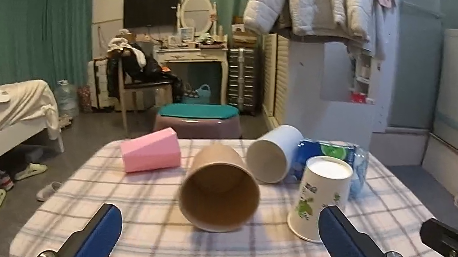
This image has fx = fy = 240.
If you reflected this image in a mirror held along its bottom edge, would the reflection show the blue plastic bottle @ (x=360, y=173) to the right or left of the white cup @ (x=273, y=152)?
A) left B) right
B)
To switch this shot from landscape to portrait, suppose you rotate it a quarter turn to the right, clockwise. Would the pink cup @ (x=151, y=151) then sit above or below the white cup @ (x=273, y=152)?
A) below B) above
B)
Suppose this photo were printed on window glass so it reads correctly from indoors. Seen from indoors, is the blue plastic bottle @ (x=360, y=173) to the left or right of the pink cup @ (x=151, y=151)?
A) left B) right
B)
